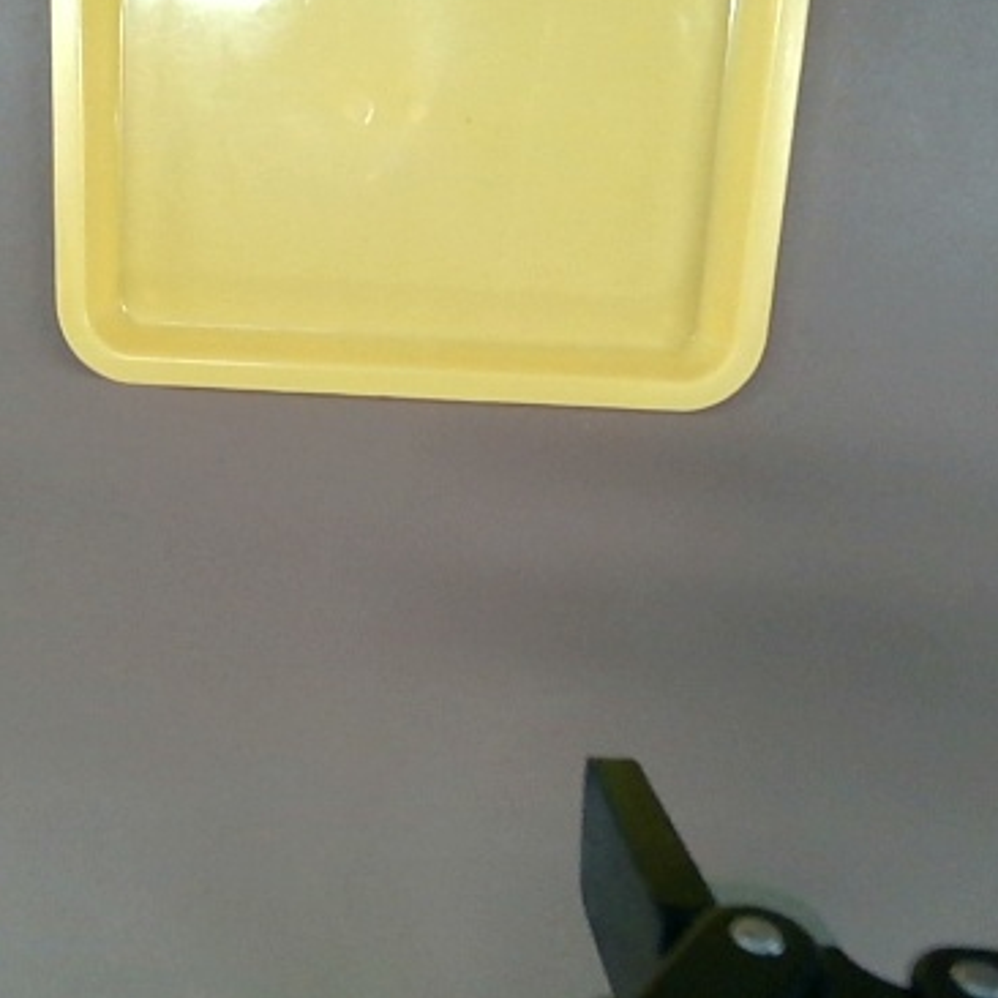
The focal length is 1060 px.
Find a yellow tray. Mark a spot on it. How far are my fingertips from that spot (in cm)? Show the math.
Where the fingertips would meet: pixel (283, 781), depth ≈ 16.4 cm
Yellow tray: pixel (429, 66), depth ≈ 49.3 cm
Ahead = object depth - fingertip depth = 49.3 - 16.4 = 32.9 cm
Right of the fingertips ≈ 4.6 cm
Down from the fingertips ≈ -21.4 cm
Distance = √(ahead² + right² + down²) = √(32.9² + 4.6² + (-21.4)²) = 39.5 cm
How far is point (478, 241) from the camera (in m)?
0.510
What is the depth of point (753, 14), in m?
0.474
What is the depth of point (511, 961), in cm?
59.7
